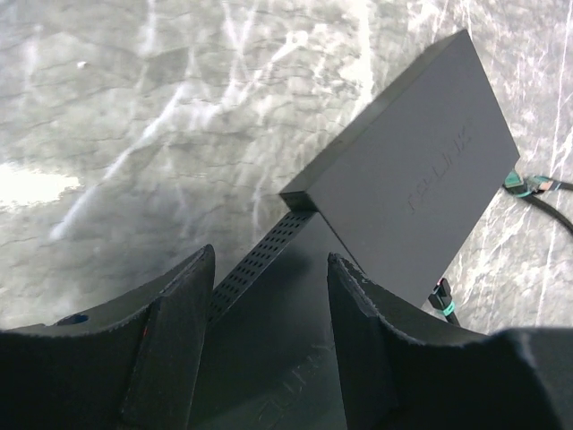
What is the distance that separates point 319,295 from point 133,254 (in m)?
0.082

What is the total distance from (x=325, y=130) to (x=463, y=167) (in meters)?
0.092

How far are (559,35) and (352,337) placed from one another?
15.25 inches

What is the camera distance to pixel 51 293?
0.130m

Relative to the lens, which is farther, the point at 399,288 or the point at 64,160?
the point at 399,288

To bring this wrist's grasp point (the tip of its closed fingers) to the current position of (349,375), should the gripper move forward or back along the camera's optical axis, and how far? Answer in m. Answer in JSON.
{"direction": "back", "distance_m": 0.047}

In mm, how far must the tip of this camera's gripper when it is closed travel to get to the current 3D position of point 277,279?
9

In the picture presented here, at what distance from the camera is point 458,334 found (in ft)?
0.223

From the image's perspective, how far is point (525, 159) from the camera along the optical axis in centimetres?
29.8

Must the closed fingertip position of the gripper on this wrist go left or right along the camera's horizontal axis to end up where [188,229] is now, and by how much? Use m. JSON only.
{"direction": "left", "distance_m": 0.037}

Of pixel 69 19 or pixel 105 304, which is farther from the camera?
pixel 69 19

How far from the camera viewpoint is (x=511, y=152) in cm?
24.1

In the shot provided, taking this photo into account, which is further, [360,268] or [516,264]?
[516,264]

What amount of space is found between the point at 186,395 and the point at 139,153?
0.310ft

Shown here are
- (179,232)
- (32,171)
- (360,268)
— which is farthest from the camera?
(360,268)

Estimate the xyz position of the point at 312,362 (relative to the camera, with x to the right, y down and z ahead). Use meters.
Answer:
(0.013, 0.066, 0.159)

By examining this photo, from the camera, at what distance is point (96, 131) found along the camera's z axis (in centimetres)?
13.7

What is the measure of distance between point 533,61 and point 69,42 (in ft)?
1.157

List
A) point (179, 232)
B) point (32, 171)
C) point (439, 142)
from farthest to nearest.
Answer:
1. point (439, 142)
2. point (179, 232)
3. point (32, 171)

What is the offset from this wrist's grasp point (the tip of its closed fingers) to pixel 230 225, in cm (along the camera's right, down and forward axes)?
(-2.0, -1.4, 1.6)

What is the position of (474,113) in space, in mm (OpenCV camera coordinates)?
(120, -66, 220)

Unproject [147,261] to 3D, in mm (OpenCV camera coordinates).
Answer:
(-58, 18, 146)

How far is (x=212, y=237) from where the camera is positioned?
6.33 inches

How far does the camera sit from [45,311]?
12.9 cm

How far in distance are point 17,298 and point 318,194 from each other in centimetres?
12.4

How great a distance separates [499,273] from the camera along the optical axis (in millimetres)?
279

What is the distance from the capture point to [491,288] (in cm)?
27.4
